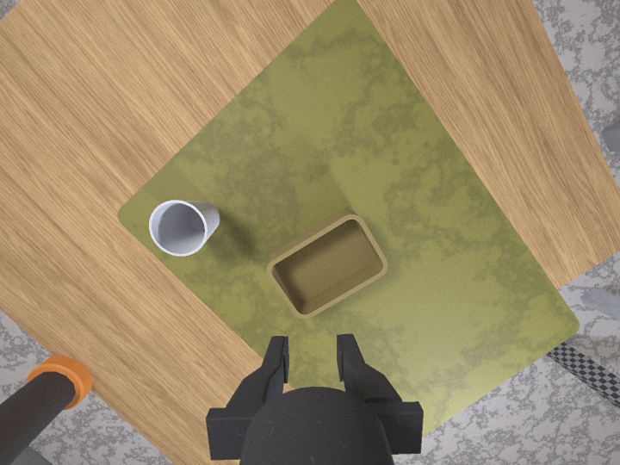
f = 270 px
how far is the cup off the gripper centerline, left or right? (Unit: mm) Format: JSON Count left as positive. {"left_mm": 179}
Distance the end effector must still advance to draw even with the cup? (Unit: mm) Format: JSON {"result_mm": 224}
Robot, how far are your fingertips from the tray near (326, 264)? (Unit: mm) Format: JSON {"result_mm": 253}
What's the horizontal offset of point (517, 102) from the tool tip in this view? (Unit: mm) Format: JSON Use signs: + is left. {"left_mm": -294}
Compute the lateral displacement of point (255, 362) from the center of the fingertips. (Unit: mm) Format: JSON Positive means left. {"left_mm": 93}
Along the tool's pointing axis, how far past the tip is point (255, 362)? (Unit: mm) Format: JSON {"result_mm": 254}
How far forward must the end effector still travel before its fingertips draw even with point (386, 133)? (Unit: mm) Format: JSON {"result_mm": 251}
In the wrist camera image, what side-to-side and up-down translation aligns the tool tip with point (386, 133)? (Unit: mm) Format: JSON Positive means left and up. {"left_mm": -109, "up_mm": 167}
